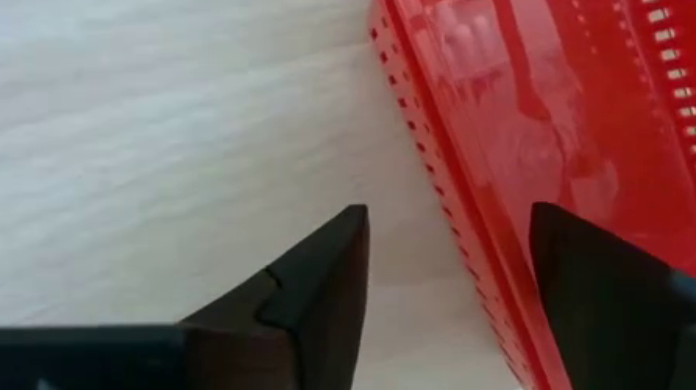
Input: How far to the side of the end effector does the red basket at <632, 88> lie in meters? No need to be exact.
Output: 0.08 m right.
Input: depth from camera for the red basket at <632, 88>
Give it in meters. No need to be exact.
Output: 0.20 m.
